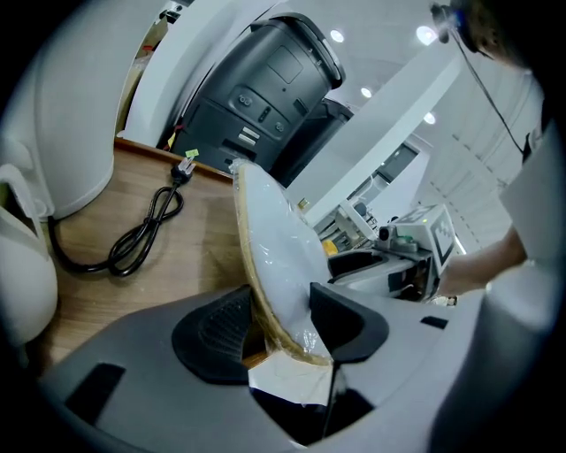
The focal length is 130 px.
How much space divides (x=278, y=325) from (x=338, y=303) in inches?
1.84

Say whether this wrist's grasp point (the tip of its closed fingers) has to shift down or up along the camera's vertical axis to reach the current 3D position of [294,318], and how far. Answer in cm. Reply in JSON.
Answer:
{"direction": "down", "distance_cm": 2.0}

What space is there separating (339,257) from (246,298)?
14.9 cm

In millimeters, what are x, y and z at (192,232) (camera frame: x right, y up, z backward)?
(-111, -12, -146)

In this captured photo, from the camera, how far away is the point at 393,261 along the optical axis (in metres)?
0.115

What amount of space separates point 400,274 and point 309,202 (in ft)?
2.106

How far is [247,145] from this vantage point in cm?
62.4

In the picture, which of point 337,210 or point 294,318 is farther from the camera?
point 337,210

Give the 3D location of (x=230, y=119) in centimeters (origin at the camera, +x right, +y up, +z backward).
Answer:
(-23.2, 46.8, -48.7)

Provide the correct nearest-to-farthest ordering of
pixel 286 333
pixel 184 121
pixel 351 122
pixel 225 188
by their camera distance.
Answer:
pixel 286 333 < pixel 225 188 < pixel 184 121 < pixel 351 122

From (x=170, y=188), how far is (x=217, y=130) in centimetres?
54.1

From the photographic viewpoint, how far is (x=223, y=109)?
1.456 feet

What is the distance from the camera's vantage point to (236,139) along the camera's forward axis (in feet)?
1.882

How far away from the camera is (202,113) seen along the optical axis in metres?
0.429

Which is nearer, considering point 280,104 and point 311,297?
point 311,297

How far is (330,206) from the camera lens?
773 millimetres

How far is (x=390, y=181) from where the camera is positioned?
14.995 feet

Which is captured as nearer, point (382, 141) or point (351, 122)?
point (382, 141)

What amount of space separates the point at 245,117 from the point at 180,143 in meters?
0.330

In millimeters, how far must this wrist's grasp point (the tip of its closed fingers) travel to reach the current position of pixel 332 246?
1717

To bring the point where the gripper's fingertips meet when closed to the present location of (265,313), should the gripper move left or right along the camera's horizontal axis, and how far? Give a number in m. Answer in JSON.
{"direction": "left", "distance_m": 0.020}

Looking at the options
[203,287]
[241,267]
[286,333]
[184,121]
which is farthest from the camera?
[184,121]

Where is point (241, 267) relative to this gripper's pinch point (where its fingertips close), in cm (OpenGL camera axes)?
(-6.0, -0.5, -5.5)

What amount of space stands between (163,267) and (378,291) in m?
0.203

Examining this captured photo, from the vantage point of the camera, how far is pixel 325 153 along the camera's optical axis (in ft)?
2.257

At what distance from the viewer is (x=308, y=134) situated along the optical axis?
932 mm

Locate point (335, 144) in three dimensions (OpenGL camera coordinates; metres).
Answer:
(0.298, 0.436, -0.650)
